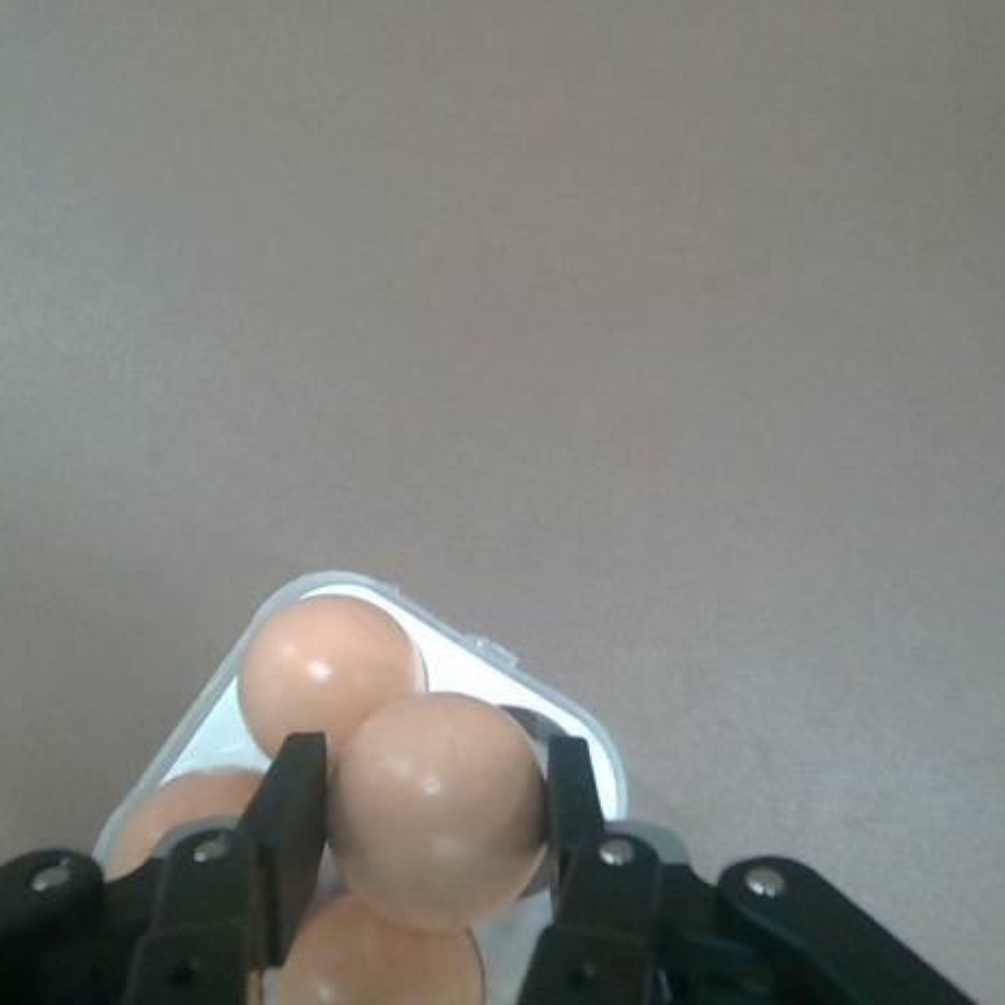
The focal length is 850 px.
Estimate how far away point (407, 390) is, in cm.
26.8
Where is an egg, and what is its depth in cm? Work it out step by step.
Location: (436, 797)
Edge pixels: (437, 692), (437, 929)
Size in pixels = 929 − 692 = 237 px
True size ≈ 4.1 cm
Distance = focal length × true size ÷ size in pixels = 850 × 4.1 ÷ 237 = 14.7 cm
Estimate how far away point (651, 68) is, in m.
0.307
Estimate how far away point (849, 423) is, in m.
0.250
